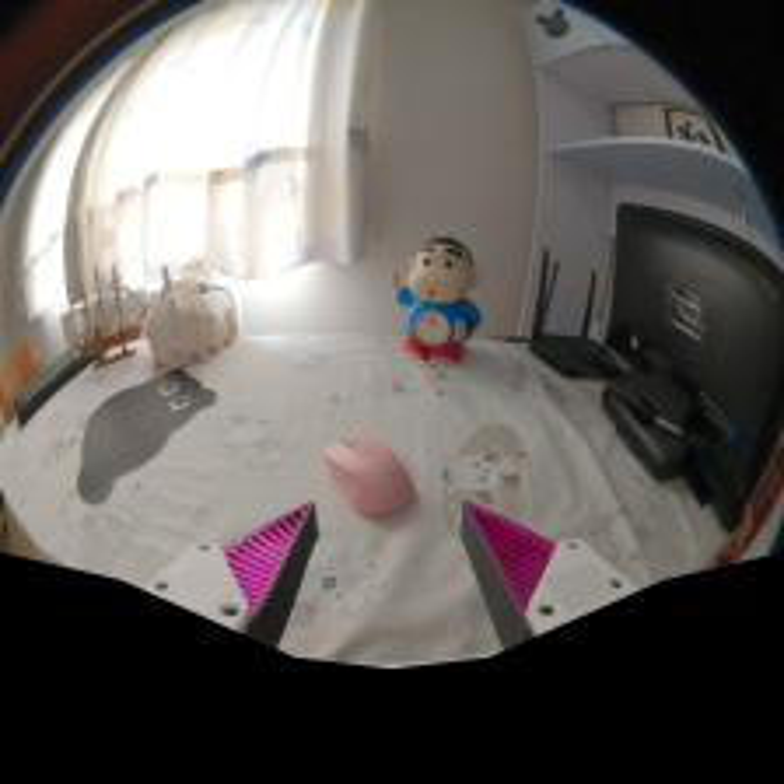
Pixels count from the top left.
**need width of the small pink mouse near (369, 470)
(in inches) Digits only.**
2.1

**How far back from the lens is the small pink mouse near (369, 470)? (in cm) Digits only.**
27.9

